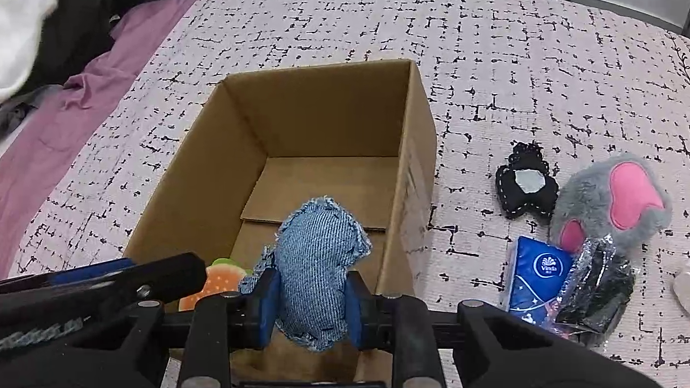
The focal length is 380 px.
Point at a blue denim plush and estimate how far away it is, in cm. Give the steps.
Pixel: (319, 241)
Opposite edges: (279, 327), (355, 220)
Size in the image = √((355 − 279)² + (327 − 220)²) = 131 px
True size ≈ 5.0 cm
Depth = focal length × true size ÷ size in the image = 380 × 5.0 ÷ 131 = 14.5 cm
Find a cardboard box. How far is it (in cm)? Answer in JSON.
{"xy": [274, 140], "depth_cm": 31.7}
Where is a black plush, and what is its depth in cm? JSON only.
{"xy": [526, 156], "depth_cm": 27.2}
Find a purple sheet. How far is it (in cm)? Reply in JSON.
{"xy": [37, 161], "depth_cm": 47.3}
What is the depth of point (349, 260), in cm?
13.5
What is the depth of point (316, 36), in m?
0.459
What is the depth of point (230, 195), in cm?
29.0
